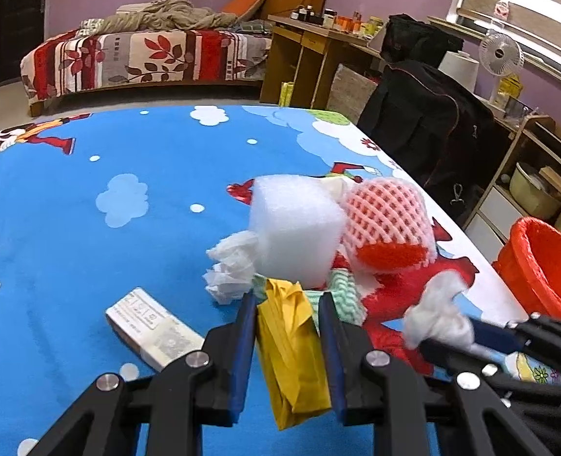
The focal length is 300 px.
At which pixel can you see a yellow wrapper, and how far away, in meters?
(293, 357), 0.101 meters

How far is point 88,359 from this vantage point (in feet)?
0.490

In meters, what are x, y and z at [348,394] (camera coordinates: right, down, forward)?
(0.017, 0.042, 0.066)

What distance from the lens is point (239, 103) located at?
211.5 centimetres

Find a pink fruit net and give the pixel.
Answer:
(387,221)

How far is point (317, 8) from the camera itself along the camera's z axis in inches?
72.99

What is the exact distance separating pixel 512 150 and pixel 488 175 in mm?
128

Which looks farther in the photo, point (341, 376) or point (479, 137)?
point (479, 137)

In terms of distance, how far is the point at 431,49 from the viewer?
87.0 cm

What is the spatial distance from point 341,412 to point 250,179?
0.937 feet

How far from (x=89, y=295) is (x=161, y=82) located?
6.915 feet

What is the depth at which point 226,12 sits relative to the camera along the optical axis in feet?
8.288

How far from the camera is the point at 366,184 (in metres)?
0.241

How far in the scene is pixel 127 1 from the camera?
2281 millimetres

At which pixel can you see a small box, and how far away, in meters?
[153, 333], 0.160 meters

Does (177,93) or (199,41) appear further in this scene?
(177,93)

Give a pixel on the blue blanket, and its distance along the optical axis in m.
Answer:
[46, 250], 0.200 m

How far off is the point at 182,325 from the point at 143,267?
0.070 m

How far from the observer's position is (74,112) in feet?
5.457

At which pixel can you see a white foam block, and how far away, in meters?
(297, 230), 0.186 meters

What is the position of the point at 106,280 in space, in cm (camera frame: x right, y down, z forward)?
(-13.2, 3.9, 19.7)

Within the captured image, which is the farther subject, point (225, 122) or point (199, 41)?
point (199, 41)
